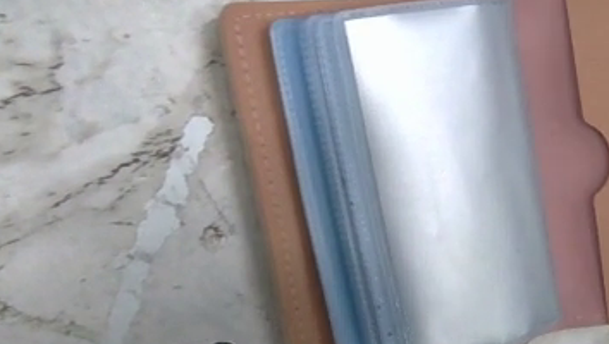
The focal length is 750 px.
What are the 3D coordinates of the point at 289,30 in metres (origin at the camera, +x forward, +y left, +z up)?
(0.191, 0.002, 0.034)

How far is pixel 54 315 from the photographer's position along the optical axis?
0.182m

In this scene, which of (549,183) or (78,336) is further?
(549,183)

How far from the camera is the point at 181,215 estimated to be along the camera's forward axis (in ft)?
0.626

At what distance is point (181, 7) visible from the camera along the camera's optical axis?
19.3 centimetres

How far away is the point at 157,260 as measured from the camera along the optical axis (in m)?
0.189

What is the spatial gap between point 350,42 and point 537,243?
0.251 feet

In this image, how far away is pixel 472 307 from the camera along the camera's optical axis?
0.647 ft

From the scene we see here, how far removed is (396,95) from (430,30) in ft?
0.065

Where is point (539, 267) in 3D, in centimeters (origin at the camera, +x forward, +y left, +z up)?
(20.6, -6.7, -2.7)

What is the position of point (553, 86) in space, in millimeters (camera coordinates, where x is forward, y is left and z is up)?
(206, -70, 25)

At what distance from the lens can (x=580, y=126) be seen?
8.06 inches

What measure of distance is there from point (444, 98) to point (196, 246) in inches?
2.90

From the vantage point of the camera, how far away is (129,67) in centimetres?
18.9

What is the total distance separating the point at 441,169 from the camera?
198mm

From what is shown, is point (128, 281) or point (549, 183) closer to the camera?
point (128, 281)

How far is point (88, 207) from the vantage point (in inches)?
7.28

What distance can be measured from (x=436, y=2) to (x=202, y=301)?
0.097 m

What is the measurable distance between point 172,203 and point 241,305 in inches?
1.18

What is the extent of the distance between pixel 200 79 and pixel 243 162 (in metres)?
0.022
